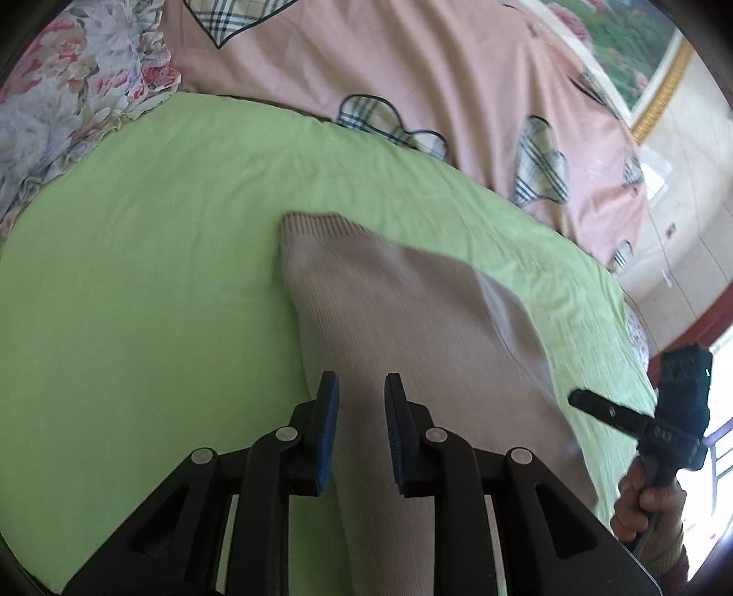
Could you check if the spot at (556, 153) is closer to the camera than 800mm?

Yes

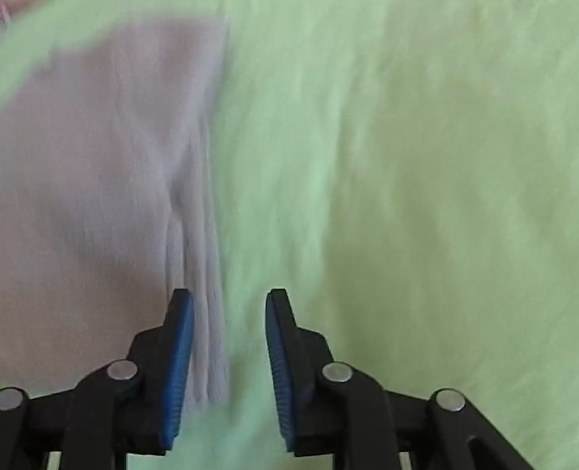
Could you check if the spot at (271, 105) is closer to the camera than 340mm?

Yes

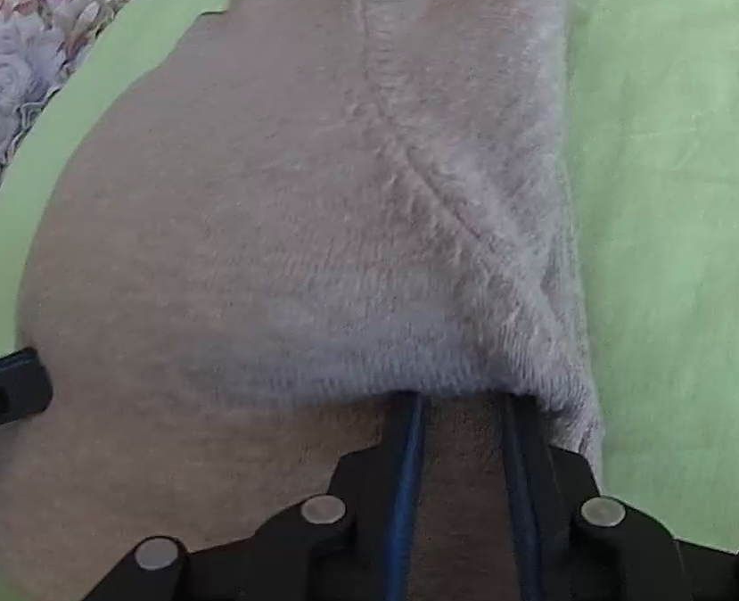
Could you check if the spot at (270, 372) is closer to the camera than 60mm?

No

